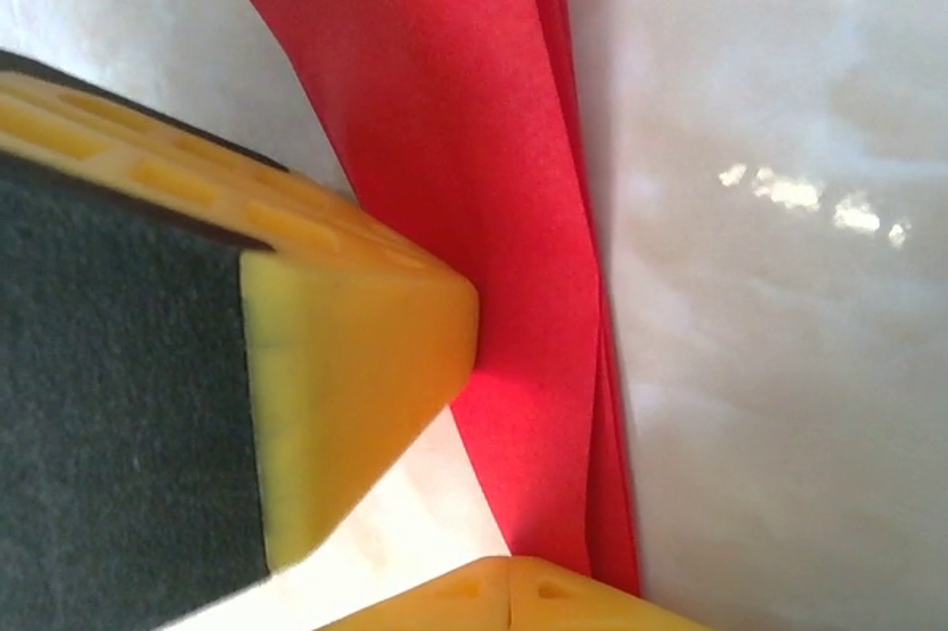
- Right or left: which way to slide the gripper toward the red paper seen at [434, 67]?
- Left.
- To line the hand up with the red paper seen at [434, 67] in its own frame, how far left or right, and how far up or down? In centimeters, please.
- Aligning the claw with the red paper seen at [434, 67] in the gripper's own frame takes 1.1 cm left and 7.0 cm up.
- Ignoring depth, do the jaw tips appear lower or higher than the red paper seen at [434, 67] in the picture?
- In the picture, the jaw tips appear lower than the red paper seen at [434, 67].
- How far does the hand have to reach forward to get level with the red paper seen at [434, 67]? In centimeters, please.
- The red paper seen at [434, 67] is 2.2 cm ahead.
